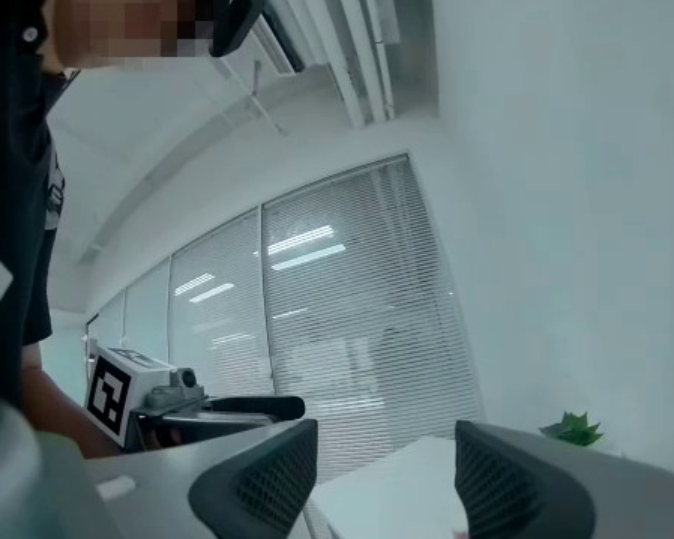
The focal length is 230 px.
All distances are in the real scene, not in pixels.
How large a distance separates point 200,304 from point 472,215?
2.08m

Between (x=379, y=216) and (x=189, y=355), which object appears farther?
(x=189, y=355)

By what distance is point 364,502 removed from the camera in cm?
46.3

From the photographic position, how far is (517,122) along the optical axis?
0.59m

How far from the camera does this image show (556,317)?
0.57 metres

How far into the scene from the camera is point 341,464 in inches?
39.82

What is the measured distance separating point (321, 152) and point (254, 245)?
880 millimetres

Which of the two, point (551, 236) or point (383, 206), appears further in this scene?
point (383, 206)

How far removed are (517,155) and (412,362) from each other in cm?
105.1

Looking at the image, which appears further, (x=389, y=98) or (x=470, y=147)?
(x=389, y=98)

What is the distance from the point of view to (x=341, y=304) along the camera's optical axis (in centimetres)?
130.4

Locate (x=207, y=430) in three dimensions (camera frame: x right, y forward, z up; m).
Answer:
(-0.095, 0.127, -0.106)

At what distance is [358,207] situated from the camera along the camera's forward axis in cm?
147.8

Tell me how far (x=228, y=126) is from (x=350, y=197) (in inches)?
75.40

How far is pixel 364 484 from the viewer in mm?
571

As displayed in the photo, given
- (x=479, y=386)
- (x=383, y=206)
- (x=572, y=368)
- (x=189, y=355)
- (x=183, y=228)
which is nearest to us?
(x=572, y=368)

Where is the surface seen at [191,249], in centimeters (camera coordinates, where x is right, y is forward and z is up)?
(-137.3, 204.6, 21.2)

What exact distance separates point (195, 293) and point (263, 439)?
214.5 cm

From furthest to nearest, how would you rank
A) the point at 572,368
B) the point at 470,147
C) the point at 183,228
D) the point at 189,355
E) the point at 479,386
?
the point at 183,228 → the point at 189,355 → the point at 470,147 → the point at 479,386 → the point at 572,368

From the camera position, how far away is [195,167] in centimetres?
251.2

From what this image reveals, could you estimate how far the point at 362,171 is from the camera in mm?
1566

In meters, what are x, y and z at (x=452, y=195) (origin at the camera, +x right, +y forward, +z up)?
(0.665, 1.224, 0.457)

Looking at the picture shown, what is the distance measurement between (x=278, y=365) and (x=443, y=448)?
40.80 inches
